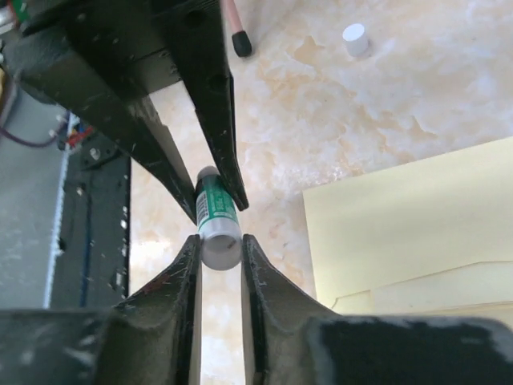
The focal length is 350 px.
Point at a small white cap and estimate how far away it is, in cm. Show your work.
Location: (354, 38)
Edge pixels: (351, 24), (361, 55)
Size in the image = √((361 - 351)² + (55 - 24)²) = 33 px
Real size ≈ 3.0 cm
Distance from the camera = focal length × real size / size in the image = 350 × 3.0 / 33 = 31.8 cm
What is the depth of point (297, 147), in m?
0.323
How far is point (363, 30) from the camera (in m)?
0.311
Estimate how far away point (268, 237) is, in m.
0.304
